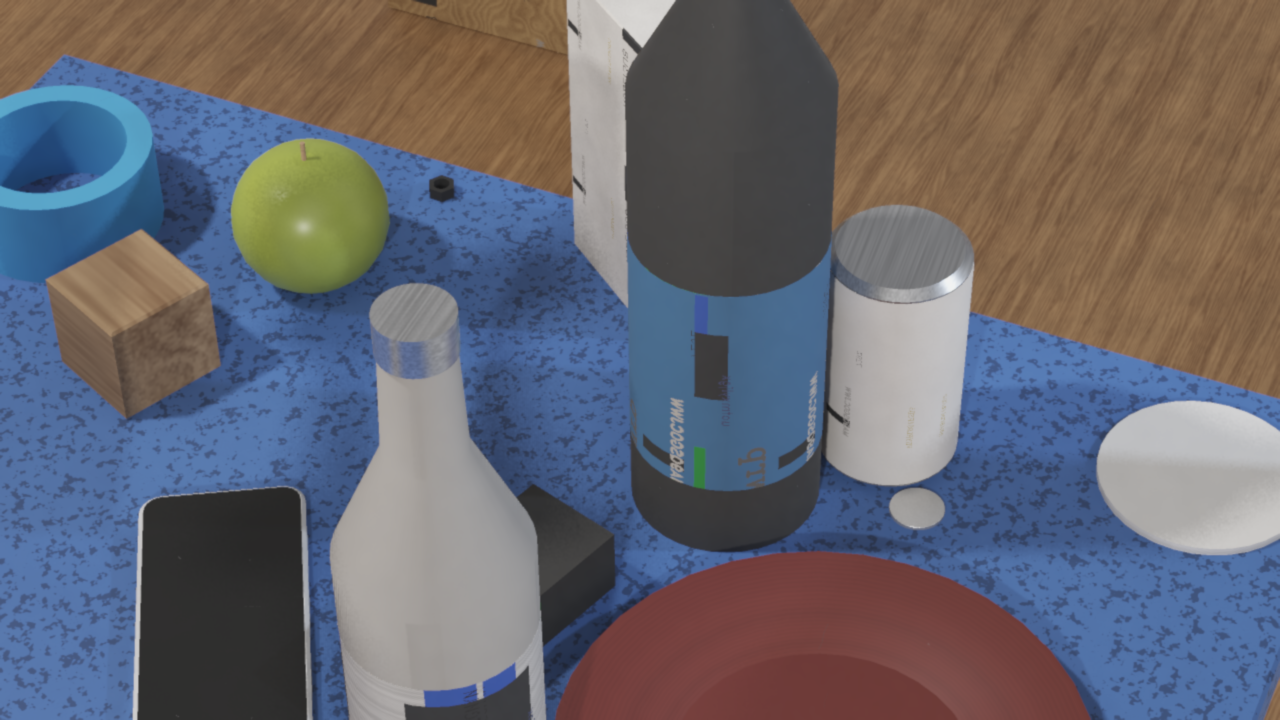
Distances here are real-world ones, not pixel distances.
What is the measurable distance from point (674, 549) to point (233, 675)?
20.8 centimetres

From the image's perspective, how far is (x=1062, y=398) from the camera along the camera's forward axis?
1362 mm

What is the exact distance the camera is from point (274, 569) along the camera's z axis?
4.174 ft

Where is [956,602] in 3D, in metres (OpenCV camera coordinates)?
(0.139, 0.107, 1.243)

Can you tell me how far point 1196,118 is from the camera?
2843mm

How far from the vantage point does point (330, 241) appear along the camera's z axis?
1.377 m

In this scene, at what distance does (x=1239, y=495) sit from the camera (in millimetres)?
1307

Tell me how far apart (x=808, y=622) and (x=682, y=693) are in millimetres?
68

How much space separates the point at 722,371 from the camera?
47.73 inches

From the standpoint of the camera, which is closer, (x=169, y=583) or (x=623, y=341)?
(x=169, y=583)

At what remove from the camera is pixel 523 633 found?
1.039m

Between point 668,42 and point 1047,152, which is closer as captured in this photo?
point 668,42

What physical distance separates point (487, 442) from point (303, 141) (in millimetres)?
185

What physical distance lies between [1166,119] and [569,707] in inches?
70.00

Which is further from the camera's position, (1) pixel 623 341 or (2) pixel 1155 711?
(1) pixel 623 341

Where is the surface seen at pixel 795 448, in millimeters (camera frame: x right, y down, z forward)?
(69, 39, 1260)

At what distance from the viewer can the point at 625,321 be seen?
4.610ft

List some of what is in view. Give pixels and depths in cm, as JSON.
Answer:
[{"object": "coin", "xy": [917, 509], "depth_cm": 130.5}, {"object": "coaster", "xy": [1194, 477], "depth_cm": 131.6}]
